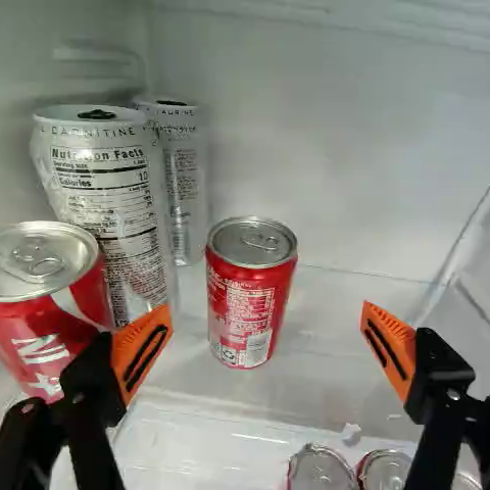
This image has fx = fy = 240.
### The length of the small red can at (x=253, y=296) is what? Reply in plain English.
I'd guess 11.2 centimetres.

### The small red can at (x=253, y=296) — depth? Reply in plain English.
Close to 13.9 centimetres.

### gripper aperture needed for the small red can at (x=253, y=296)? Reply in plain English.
Close to 5.1 centimetres.

